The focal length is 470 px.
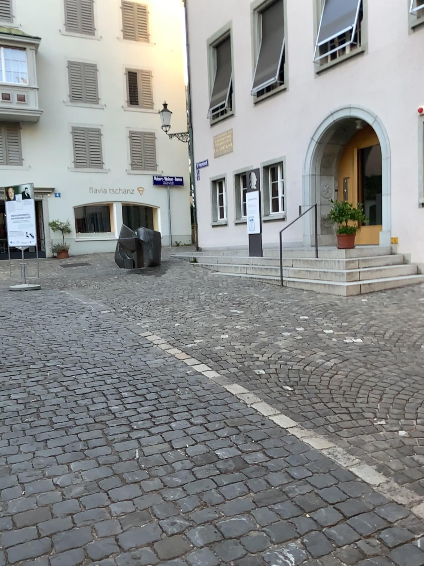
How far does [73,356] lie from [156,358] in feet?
2.85

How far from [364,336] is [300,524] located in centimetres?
310

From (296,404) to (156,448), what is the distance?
3.92 feet

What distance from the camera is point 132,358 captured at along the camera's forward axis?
15.5 feet

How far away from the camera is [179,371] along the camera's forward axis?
171 inches

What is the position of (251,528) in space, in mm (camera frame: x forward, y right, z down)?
(2074, 180, 1111)

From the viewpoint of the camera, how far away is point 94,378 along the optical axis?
4109mm

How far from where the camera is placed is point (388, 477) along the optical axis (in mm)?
2549

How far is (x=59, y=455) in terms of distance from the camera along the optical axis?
2719mm

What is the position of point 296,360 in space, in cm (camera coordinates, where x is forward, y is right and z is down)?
(444, 80, 79)

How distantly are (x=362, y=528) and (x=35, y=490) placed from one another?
159 cm

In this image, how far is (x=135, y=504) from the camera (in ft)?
7.43

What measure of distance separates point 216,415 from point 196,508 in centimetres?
110

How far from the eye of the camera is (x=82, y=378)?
410 centimetres

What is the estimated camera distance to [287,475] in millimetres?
2533

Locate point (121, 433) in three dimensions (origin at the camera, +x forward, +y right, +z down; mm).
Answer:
(3004, -574, 1002)

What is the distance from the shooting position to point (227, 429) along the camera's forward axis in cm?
310

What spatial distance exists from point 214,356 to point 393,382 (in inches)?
65.4
